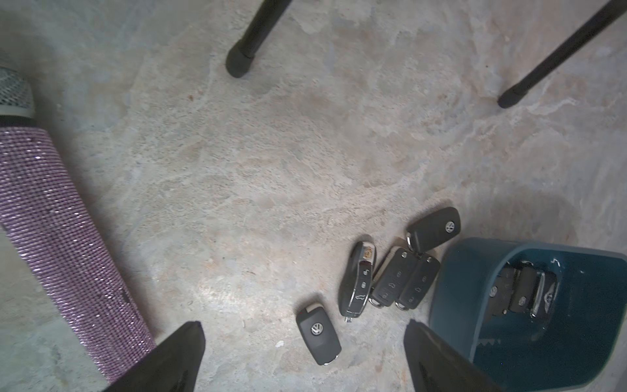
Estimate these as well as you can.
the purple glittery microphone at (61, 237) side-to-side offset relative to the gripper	6.4in left
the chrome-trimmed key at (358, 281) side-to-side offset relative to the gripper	2.1in right
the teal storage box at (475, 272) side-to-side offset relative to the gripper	6.9in right
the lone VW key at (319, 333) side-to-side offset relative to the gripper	0.6in right
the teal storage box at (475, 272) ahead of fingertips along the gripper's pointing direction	4.3in
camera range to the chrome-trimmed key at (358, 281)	8.8in
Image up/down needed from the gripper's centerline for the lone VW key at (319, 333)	down
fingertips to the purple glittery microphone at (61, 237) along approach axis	2.3in
